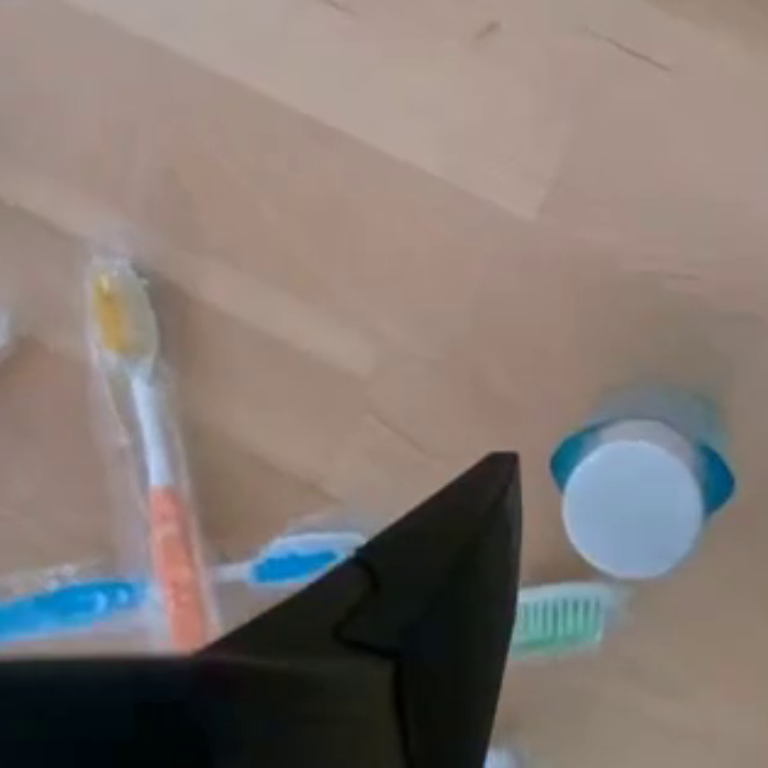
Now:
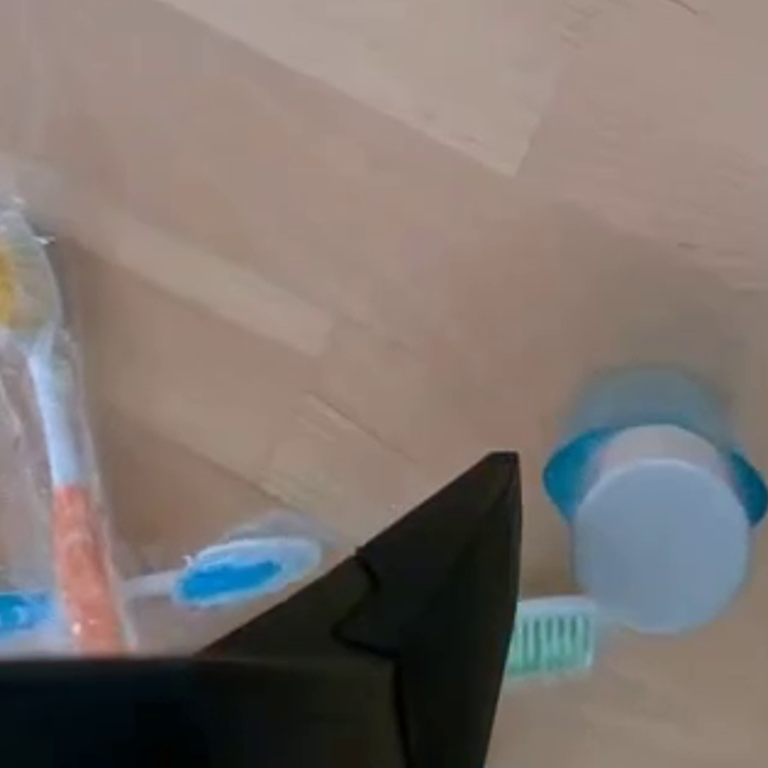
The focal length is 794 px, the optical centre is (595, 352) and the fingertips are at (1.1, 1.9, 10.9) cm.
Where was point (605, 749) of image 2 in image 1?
[613, 720]
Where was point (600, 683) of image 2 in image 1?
[609, 659]
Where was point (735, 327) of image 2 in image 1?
[725, 347]
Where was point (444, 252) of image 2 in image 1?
[471, 287]
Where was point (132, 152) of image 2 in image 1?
[217, 208]
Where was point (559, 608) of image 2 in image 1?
[570, 592]
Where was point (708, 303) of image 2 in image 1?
[701, 327]
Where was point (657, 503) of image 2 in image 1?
[635, 488]
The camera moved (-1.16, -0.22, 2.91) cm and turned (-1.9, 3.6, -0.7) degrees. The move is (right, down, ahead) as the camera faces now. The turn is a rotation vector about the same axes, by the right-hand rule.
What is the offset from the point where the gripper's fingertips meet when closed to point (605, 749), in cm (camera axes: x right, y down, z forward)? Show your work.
Same point in image 1: (613, 720)
Lens distortion: small
With the camera's turn undone = (613, 720) rotated by (1.9, -3.6, 0.7) degrees = (559, 689)
Parallax in y = 689 - 749 = -60 px
Pixels from centre = 689 - 352 = 337 px
Depth = (focal length × move down - pixels from centre × move ahead) / parallax = (794 × (-0.22) - 337 × 2.91) / (-60) = (-174.68 - 980.67) / (-60) = -1155.35 / (-60) = 19.3 cm
Right of the camera = (x - centre x) × depth / focal length = (605 - 595) × 19.3 / 794 = 0.2 cm
Down from the camera = (y - centre y) × depth / focal length = (749 - 352) × 19.3 / 794 = 9.7 cm
From the fingertips = (right, down, depth) - fingertips = (0.2, 9.7, 19.3) - (1.1, 1.9, 10.9) = (-0.9, 7.8, 8.4) cm
Between the fingers? no
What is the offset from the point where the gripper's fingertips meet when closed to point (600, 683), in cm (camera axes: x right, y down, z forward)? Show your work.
Same point in image 1: (609, 659)
Lens distortion: small
With the camera's turn undone = (609, 659) rotated by (1.9, -3.6, 0.7) degrees = (556, 629)
Parallax in y = 629 - 683 = -54 px
Pixels from centre = 629 - 352 = 277 px
Depth = (focal length × move down - pixels from centre × move ahead) / parallax = (794 × (-0.22) - 277 × 2.91) / (-54) = (-174.68 - 806.07) / (-54) = -980.75 / (-54) = 18.2 cm
Right of the camera = (x - centre x) × depth / focal length = (600 - 595) × 18.2 / 794 = 0.1 cm
Down from the camera = (y - centre y) × depth / focal length = (683 - 352) × 18.2 / 794 = 7.6 cm
From the fingertips = (right, down, depth) - fingertips = (0.1, 7.6, 18.2) - (1.1, 1.9, 10.9) = (-1.0, 5.7, 7.3) cm
Between the fingers? no
